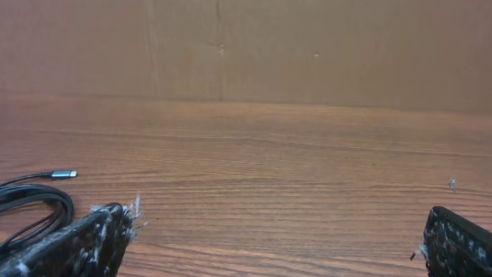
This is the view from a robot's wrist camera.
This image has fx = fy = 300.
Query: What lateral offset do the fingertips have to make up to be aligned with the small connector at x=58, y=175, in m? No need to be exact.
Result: Close to 0.31 m to the left.
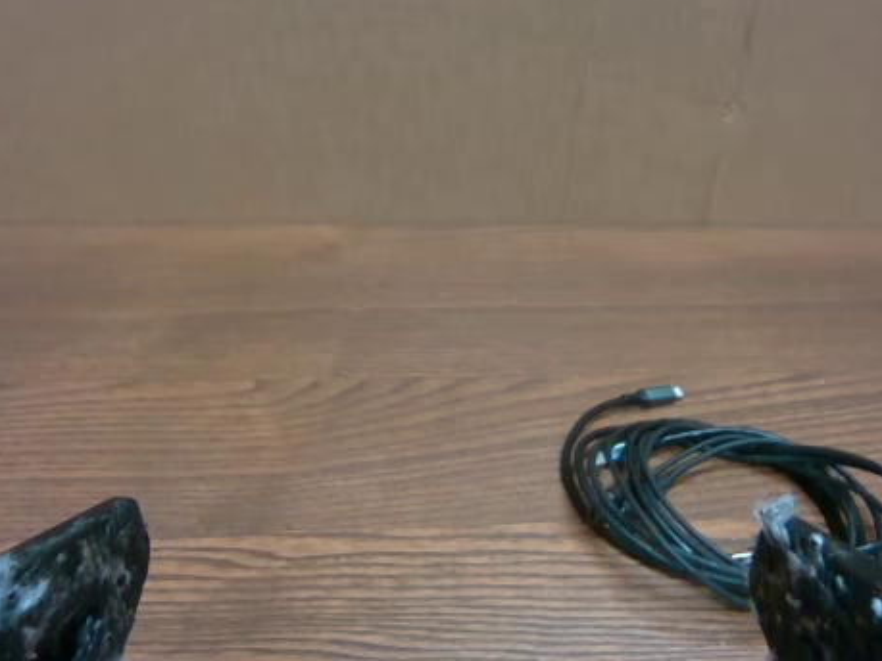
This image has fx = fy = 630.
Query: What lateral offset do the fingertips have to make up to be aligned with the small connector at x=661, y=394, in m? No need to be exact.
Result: Close to 0.13 m to the right.
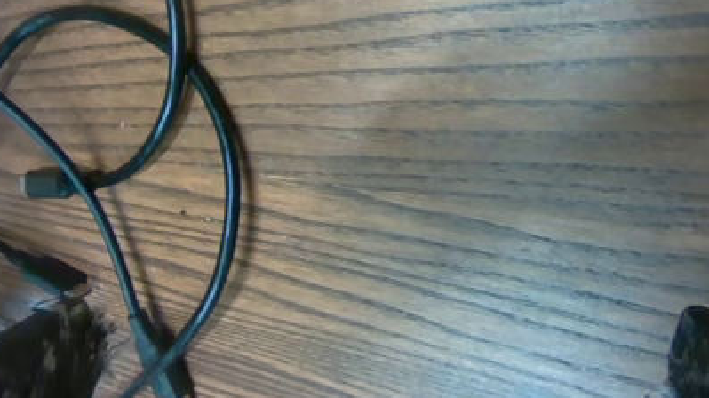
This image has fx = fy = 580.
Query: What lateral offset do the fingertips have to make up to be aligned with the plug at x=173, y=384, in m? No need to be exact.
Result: Close to 0.09 m to the left.
